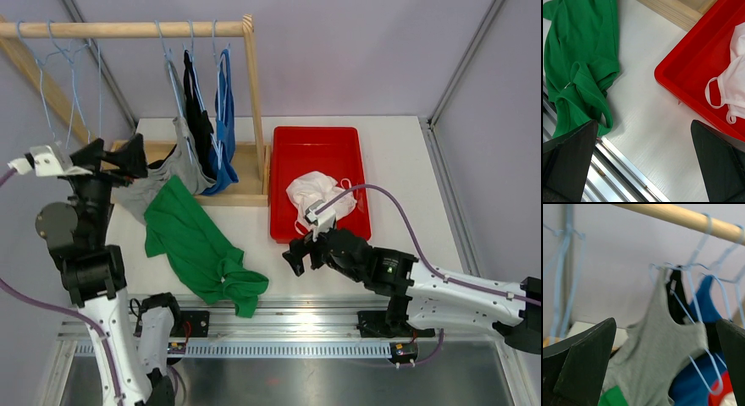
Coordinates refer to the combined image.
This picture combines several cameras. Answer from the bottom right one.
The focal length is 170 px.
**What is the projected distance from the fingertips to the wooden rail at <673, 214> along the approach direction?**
about 21.5 centimeters

